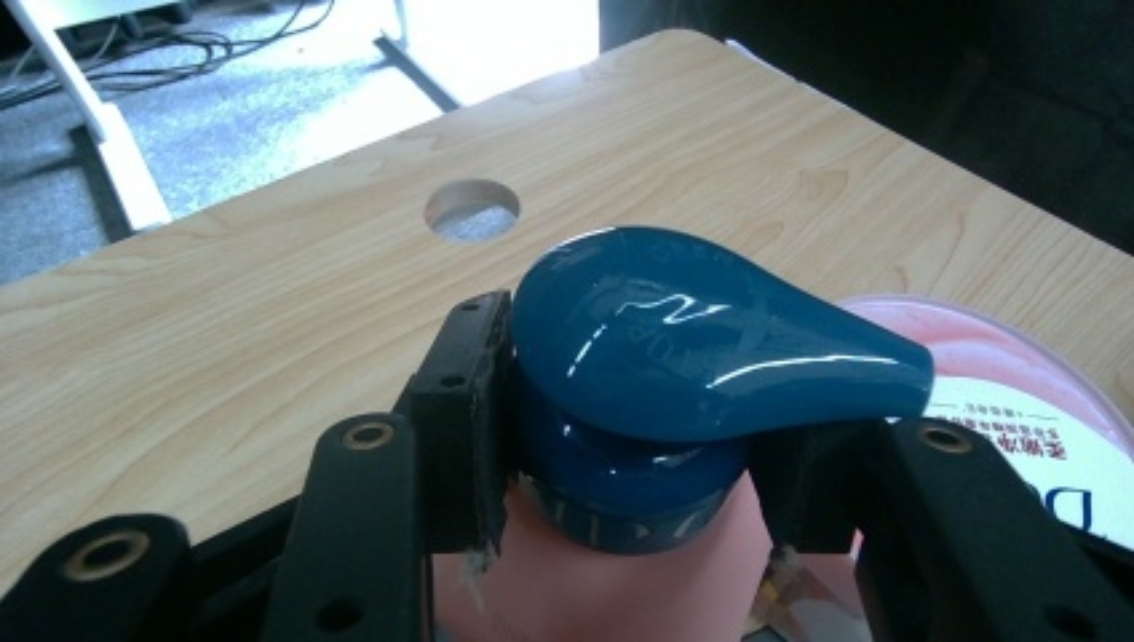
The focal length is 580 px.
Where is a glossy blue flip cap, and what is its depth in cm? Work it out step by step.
Position in the image: (677, 349)
Edges: (515, 311), (932, 380)
Size in pixels = sqrt((932 - 515)**2 + (380 - 311)**2) = 423 px
Actual size ~ 5.7 cm
Depth = focal length * actual size / size in pixels = 580 * 5.7 / 423 = 7.8 cm
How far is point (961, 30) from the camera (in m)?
0.98
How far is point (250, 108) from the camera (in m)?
1.39
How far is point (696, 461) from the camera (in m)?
0.09
